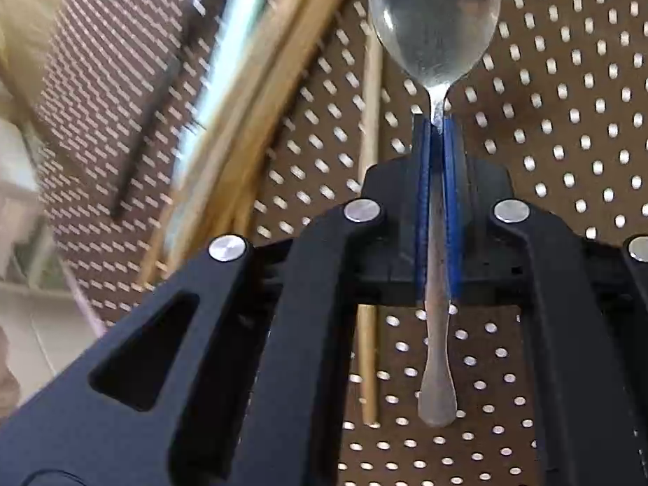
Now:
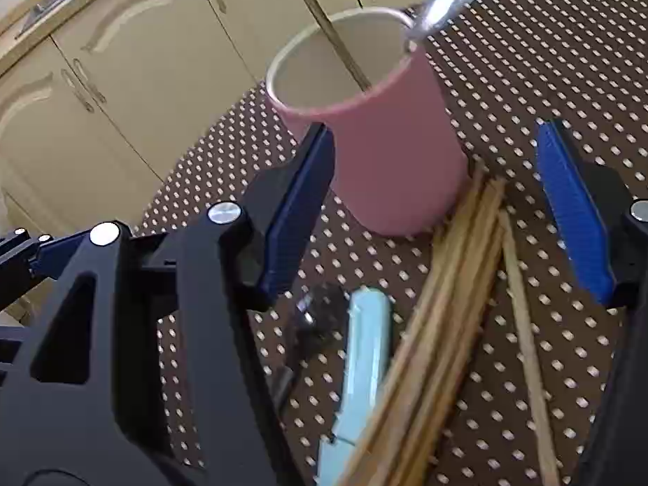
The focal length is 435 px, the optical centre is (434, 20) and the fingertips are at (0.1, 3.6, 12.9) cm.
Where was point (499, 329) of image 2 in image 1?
[356, 16]
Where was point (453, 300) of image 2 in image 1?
out of view
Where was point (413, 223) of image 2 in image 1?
out of view
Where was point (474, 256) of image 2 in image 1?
out of view
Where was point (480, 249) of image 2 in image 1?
out of view
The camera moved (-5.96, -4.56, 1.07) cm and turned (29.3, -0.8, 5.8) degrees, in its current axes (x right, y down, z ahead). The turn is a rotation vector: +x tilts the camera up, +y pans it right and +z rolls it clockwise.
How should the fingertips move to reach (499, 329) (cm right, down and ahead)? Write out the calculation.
In image 1: (356, 16)
Lens distortion: too large to triangulate
Estimated depth ≈ 16.4 cm
Right of the camera ≈ 3.1 cm
Down from the camera ≈ 14.5 cm
From the fingertips = (right, down, depth) - fingertips = (3.1, 14.5, 16.4) - (0.1, 3.6, 12.9) = (3.0, 10.9, 3.5) cm
Is that point where the fingertips would close? no
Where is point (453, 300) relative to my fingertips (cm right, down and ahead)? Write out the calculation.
In image 1: out of view, so can't triangulate
Estimated depth ≈ 17.8 cm
Right of the camera ≈ 0.9 cm
Down from the camera ≈ 13.5 cm
From the fingertips = (right, down, depth) - fingertips = (0.9, 13.5, 17.8) - (0.1, 3.6, 12.9) = (0.8, 9.9, 4.9) cm
Is that point where the fingertips would close? no
